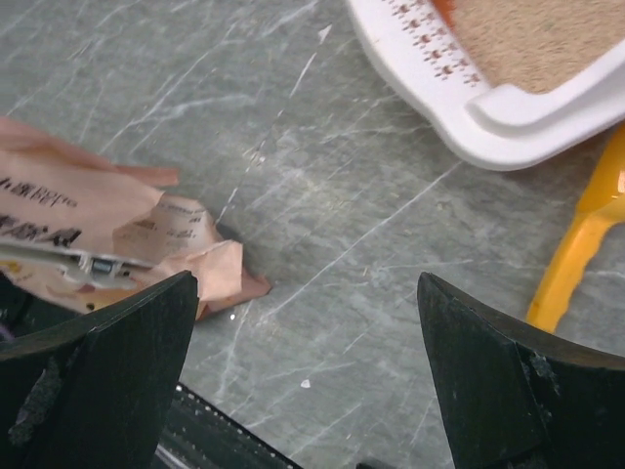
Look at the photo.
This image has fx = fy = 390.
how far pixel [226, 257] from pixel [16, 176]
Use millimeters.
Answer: 186 mm
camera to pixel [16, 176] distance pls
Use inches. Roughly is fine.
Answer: 12 in
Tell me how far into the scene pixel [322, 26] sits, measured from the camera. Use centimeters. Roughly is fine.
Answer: 44 cm
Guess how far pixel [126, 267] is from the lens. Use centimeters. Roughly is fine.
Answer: 28 cm
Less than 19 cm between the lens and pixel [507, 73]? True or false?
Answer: false
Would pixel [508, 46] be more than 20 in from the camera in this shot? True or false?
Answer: false
